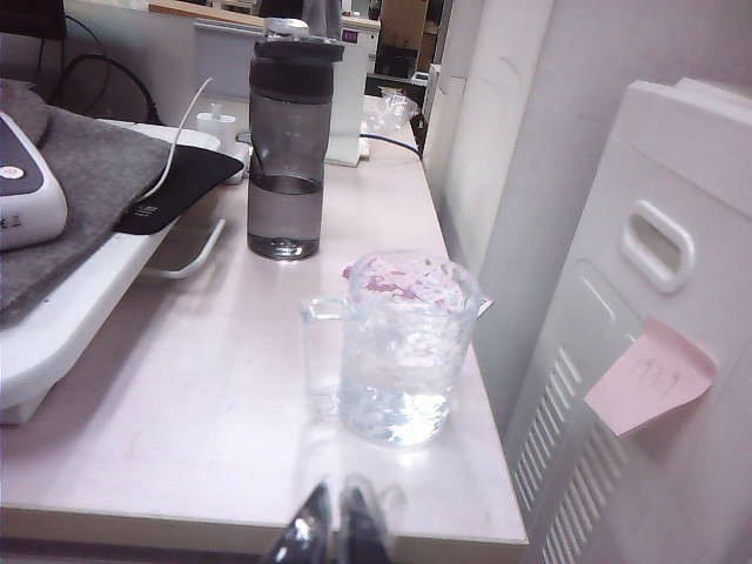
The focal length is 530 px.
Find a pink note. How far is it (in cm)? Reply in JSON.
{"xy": [649, 376], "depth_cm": 34.7}
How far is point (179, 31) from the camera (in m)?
0.692
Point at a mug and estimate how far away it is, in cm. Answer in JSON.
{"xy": [405, 346], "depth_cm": 28.7}
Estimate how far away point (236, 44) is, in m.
0.702
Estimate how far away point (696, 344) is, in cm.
32.4
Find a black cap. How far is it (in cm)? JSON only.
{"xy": [291, 78], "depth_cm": 43.3}
